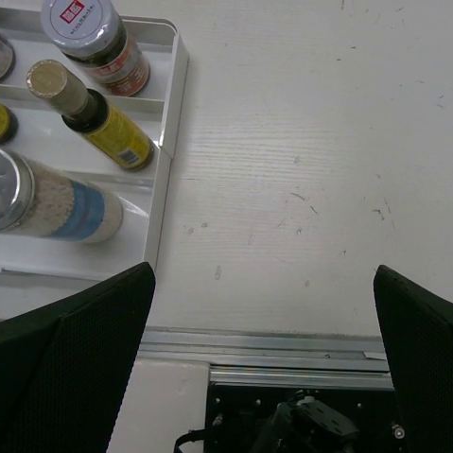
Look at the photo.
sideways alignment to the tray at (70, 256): 21 centimetres to the left
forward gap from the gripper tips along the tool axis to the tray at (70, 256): 14 centimetres
